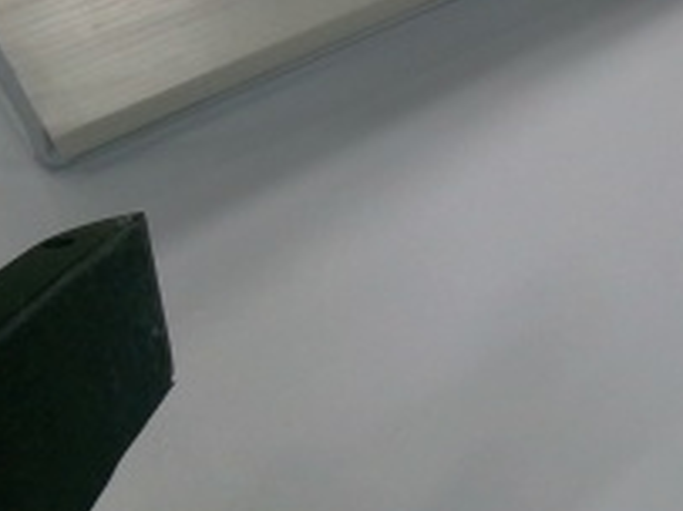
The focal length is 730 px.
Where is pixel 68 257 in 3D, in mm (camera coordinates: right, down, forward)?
(-29, 0, 86)

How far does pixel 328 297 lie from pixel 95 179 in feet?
0.270

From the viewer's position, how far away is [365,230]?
21.7cm

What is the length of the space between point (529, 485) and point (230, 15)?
17.8cm

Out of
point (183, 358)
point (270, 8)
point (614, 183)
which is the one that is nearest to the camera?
point (183, 358)

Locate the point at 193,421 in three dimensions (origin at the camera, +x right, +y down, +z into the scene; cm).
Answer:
(-3.5, 4.1, 18.5)

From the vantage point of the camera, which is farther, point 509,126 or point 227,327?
point 509,126

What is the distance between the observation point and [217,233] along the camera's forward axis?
8.60 inches

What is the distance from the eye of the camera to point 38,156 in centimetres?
23.2

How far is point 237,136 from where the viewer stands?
0.790 feet

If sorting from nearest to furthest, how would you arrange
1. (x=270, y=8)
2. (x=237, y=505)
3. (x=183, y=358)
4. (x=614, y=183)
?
(x=237, y=505) → (x=183, y=358) → (x=614, y=183) → (x=270, y=8)

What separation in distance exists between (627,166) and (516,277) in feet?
0.196

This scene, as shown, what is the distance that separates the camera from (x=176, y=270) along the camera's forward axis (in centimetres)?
21.2

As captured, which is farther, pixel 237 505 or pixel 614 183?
pixel 614 183

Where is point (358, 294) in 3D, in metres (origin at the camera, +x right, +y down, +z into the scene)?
(0.005, 0.011, 0.204)

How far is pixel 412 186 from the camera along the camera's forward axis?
0.741 feet

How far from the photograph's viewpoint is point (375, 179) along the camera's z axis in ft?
0.747

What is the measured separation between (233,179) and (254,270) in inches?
1.36

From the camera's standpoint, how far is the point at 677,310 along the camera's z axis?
0.195 m

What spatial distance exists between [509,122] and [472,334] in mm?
83

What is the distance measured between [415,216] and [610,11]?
12.8 centimetres

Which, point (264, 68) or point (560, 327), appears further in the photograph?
point (264, 68)

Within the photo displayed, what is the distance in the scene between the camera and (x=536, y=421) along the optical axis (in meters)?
0.179
